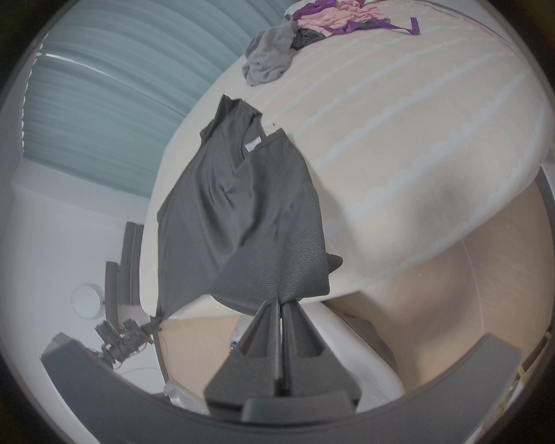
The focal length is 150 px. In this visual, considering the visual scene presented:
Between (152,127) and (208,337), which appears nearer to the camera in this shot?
(208,337)

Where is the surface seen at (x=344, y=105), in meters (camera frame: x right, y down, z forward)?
(0.093, -0.163, 0.165)

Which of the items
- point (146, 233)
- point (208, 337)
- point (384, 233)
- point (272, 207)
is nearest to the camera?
point (384, 233)

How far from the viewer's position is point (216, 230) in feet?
0.79

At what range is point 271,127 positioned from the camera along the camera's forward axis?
240mm

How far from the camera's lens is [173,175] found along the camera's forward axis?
57.4 cm

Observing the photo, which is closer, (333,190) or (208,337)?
(333,190)

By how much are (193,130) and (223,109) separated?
15.05 inches

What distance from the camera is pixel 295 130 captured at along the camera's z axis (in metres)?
0.20

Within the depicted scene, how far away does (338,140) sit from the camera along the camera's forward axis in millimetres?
161

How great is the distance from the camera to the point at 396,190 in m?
0.12

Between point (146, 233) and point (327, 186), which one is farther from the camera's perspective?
point (146, 233)

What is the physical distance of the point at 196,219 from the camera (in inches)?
12.25

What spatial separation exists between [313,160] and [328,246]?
0.10 metres

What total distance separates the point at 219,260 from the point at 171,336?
6.305 ft

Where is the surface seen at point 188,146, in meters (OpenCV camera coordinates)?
(-0.396, -0.336, 0.558)

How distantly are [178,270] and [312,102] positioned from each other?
0.46 m

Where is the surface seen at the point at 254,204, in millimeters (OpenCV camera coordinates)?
(-29, -23, 190)

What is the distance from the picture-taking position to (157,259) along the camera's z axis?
47.5 cm

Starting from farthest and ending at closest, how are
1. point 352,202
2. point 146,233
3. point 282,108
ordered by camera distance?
point 146,233
point 282,108
point 352,202

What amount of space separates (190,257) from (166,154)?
1185 millimetres

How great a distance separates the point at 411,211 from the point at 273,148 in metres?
0.19

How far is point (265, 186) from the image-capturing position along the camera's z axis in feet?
0.65
